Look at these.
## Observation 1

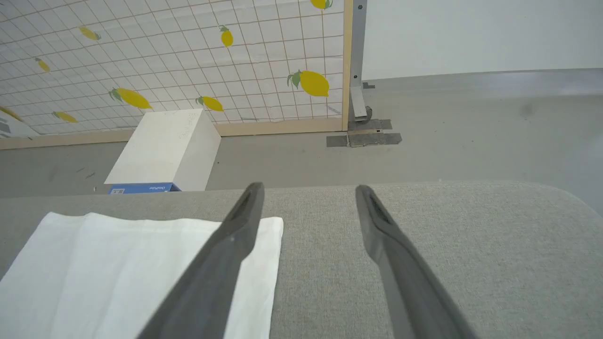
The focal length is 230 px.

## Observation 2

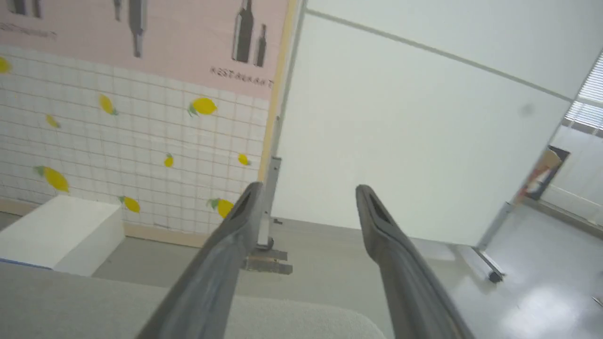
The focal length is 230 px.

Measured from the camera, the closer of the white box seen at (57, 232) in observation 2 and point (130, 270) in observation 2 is the white box seen at (57, 232) in observation 2.
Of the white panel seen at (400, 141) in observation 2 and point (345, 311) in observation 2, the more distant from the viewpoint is the white panel seen at (400, 141) in observation 2.
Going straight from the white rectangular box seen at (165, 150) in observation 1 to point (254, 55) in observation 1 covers 37.6 cm.
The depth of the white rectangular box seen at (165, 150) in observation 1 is 67.8 cm.
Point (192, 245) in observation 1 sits 26.1 cm from the camera.
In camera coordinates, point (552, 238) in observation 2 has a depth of 160.8 cm.
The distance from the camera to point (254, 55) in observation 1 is 60.9 cm.
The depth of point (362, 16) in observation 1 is 66.6 cm.
